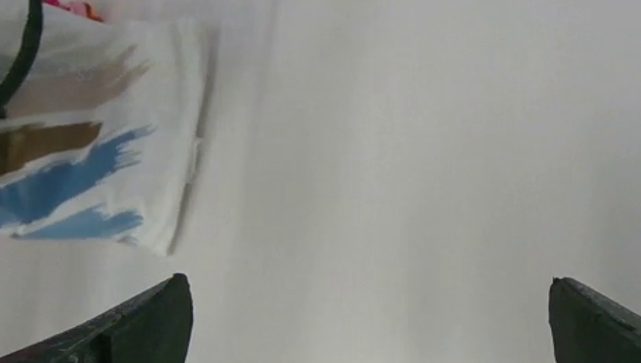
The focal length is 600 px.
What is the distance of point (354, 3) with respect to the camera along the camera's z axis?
46.0 centimetres

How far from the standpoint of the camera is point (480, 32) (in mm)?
375

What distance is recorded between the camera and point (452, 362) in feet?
1.064

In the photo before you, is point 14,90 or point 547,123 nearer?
point 547,123

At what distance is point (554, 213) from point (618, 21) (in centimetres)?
11.3

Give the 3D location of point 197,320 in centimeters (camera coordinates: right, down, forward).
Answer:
(-9.5, 11.0, 47.6)

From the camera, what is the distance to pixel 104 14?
74.0 centimetres

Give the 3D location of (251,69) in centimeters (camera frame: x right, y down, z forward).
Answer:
(-5.7, -9.4, 52.1)

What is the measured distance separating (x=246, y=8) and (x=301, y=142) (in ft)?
0.547

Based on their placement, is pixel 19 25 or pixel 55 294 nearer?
pixel 19 25

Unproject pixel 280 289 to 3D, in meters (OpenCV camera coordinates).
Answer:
(-0.027, 0.077, 0.427)

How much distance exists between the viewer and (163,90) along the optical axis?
0.561 m

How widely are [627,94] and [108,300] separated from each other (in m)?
0.470

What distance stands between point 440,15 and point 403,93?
0.189ft

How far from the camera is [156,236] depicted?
1.748 ft

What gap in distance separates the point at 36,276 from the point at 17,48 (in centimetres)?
29.7

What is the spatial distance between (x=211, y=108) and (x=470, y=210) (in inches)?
11.14

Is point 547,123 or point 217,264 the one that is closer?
point 547,123

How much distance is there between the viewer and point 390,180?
39.0cm

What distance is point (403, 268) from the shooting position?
0.364m

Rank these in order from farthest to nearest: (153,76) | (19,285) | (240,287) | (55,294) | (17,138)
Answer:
(19,285)
(55,294)
(153,76)
(17,138)
(240,287)

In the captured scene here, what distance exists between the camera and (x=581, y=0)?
335mm

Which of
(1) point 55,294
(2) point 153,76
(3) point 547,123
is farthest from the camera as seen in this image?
(1) point 55,294
